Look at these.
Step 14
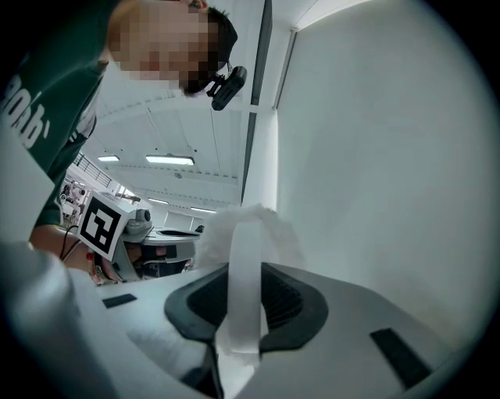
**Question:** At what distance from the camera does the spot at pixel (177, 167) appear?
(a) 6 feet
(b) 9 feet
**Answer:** b

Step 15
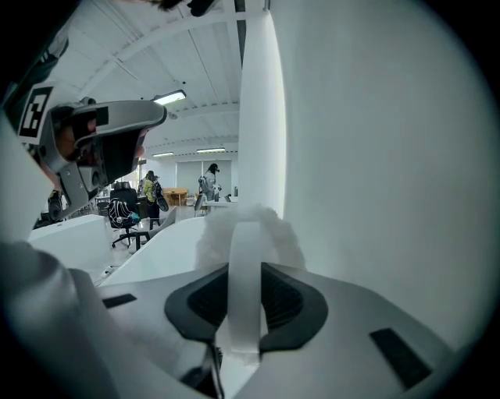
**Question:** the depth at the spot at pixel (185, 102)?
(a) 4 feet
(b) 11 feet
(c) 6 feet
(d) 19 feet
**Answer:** c

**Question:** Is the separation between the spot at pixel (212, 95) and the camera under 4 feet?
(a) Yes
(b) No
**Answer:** b

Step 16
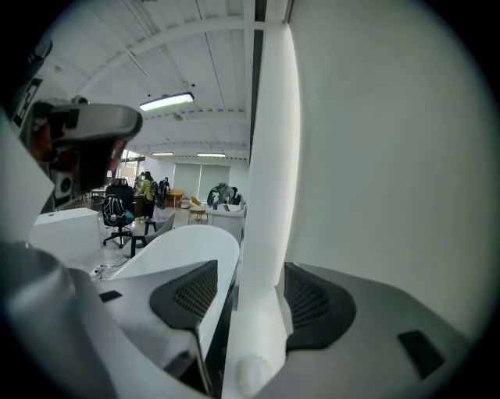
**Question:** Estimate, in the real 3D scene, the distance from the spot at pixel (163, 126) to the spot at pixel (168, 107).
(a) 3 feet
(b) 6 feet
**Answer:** a

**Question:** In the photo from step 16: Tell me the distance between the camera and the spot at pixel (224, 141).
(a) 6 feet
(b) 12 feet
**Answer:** b

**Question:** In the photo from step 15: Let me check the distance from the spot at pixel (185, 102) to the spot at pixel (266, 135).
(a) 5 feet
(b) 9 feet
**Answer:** b

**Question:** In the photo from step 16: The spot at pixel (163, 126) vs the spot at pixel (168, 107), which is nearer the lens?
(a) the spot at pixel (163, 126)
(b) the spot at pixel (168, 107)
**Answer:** b

